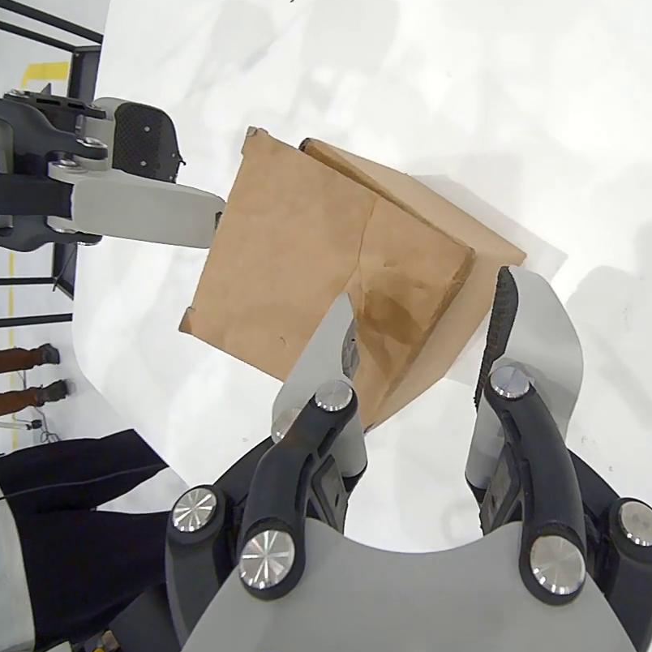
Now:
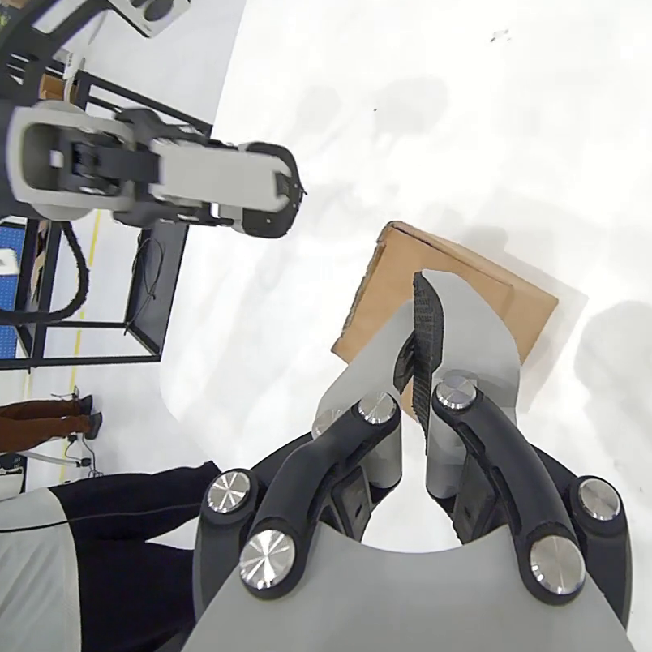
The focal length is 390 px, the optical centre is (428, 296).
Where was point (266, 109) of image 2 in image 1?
[162, 14]
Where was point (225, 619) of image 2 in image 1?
on the gripper
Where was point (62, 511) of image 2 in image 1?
out of view
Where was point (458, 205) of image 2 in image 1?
[398, 129]
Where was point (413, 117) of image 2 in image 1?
[338, 16]
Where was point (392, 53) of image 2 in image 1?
out of view
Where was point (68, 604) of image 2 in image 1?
[14, 582]
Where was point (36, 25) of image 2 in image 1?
out of view
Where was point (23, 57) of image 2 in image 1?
out of view
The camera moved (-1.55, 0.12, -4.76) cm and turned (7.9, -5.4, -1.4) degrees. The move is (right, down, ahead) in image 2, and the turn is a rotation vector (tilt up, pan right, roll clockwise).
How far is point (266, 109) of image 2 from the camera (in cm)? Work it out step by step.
Same point in image 1: (162, 14)
Lens distortion: too large to triangulate
Depth ≈ 43.2 cm
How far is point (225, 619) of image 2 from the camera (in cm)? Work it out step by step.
Same point in image 1: it moves with the camera, so can't triangulate
Depth ≈ 5.1 cm
